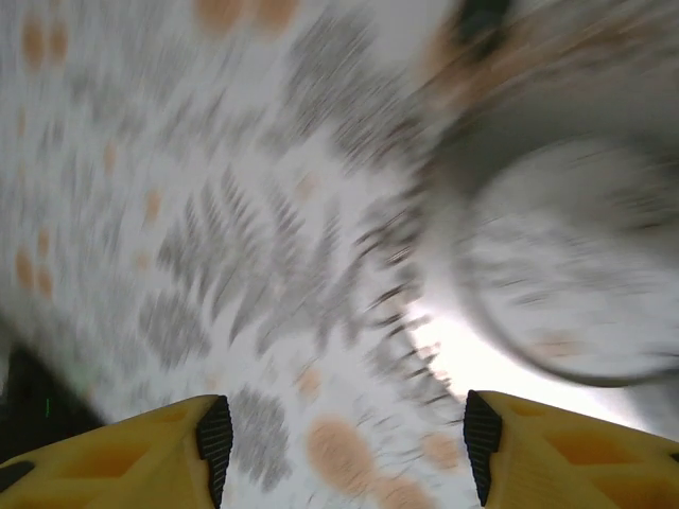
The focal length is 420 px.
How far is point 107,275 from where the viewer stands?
1.018 ft

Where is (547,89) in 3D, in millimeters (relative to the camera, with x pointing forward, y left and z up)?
(143, -71, 57)

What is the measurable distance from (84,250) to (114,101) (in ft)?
0.397

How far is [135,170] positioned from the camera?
0.904ft

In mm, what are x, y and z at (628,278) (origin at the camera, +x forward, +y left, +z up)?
(137, -96, -8)

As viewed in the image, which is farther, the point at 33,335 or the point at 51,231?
the point at 33,335

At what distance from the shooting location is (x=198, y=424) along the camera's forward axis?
0.247 feet

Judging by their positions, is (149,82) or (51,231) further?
(51,231)

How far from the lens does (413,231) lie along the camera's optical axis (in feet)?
0.577

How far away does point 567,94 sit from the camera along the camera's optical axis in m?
0.140

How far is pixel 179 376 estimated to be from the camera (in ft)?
0.909

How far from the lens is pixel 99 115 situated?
0.291m

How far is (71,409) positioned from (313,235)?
0.307m

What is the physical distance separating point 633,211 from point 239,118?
0.183m

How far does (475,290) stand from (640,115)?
80 mm

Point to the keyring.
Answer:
(431, 228)

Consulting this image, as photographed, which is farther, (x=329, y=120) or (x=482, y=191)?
(x=329, y=120)

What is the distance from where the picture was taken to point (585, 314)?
145 mm
